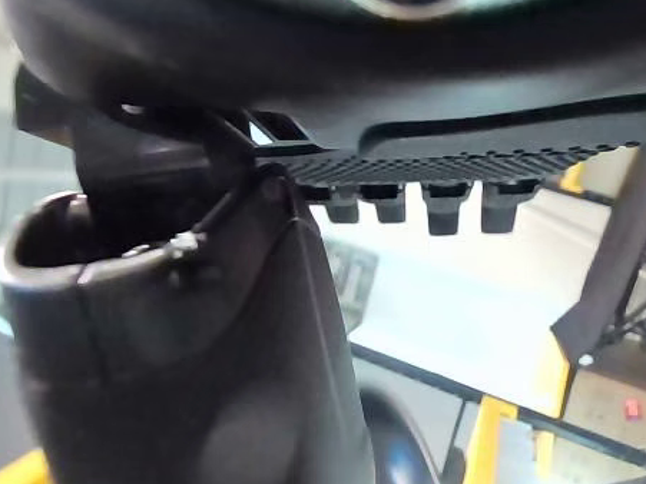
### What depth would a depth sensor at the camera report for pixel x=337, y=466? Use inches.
2.8 inches

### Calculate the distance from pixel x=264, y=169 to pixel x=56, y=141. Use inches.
1.2 inches

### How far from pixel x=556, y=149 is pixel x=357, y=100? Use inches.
1.5 inches

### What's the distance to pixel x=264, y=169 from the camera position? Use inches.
2.6 inches

